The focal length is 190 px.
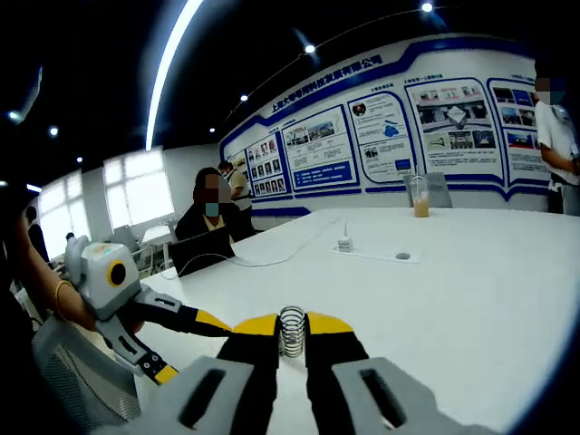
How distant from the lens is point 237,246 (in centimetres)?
81.1

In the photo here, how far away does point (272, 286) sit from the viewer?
16.62 inches

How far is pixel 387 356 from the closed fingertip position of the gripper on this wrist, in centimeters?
16.4

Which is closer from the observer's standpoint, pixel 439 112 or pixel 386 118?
pixel 439 112

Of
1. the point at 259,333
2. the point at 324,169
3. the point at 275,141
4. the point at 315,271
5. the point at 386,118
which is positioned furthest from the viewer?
the point at 275,141

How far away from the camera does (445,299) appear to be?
23.0cm

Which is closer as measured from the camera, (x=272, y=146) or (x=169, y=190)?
(x=272, y=146)

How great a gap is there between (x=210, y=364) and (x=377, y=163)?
7.656 feet

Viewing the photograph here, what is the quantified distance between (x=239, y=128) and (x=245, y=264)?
3.946m

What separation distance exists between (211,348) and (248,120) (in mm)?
3980

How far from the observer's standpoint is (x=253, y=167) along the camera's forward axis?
12.232 ft

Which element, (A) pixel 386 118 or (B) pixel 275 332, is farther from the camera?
(A) pixel 386 118

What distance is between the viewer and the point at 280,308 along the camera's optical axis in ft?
1.097

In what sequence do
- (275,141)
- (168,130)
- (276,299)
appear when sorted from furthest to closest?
(168,130) > (275,141) > (276,299)

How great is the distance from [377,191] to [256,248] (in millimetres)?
1889

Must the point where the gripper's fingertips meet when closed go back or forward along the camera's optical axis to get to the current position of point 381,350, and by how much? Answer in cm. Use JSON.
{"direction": "forward", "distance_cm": 6.4}

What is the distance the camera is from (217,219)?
0.979 metres

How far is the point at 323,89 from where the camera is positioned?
2094mm

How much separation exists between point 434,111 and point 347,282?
2.054 m

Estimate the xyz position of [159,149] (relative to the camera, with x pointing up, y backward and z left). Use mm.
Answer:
(1846, -3640, 3316)

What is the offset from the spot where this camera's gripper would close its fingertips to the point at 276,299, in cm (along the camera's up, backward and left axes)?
(-9.2, -24.2, 3.7)

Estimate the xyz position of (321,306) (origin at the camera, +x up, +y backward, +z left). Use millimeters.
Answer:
(-149, -318, -50)

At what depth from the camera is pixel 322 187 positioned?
271.8 cm

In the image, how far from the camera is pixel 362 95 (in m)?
1.782

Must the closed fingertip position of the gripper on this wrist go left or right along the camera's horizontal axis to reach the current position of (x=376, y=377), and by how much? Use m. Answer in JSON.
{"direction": "right", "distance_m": 0.024}

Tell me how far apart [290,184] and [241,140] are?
169.0 centimetres

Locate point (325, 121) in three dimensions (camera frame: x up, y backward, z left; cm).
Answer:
(137.5, -228.1, -43.8)
